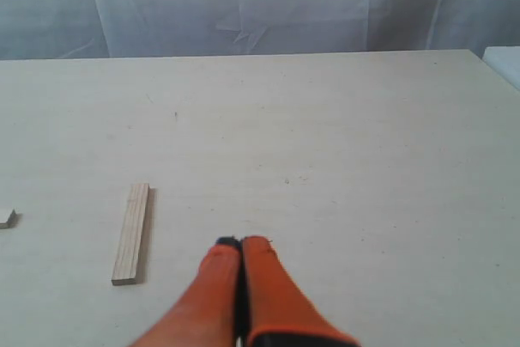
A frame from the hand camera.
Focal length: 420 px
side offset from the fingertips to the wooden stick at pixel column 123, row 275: 8.8 cm left
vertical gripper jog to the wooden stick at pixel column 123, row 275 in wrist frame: 12.4 cm down
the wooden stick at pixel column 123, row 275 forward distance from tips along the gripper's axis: 16.8 cm
